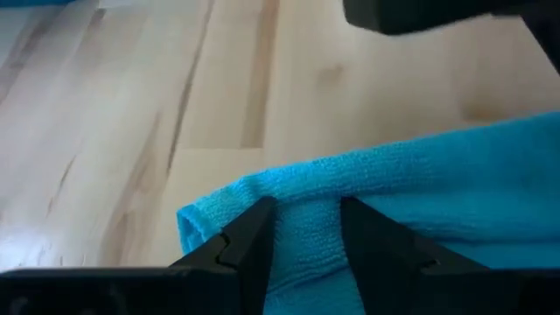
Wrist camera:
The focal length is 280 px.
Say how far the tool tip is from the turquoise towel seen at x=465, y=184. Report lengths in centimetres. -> 5.9
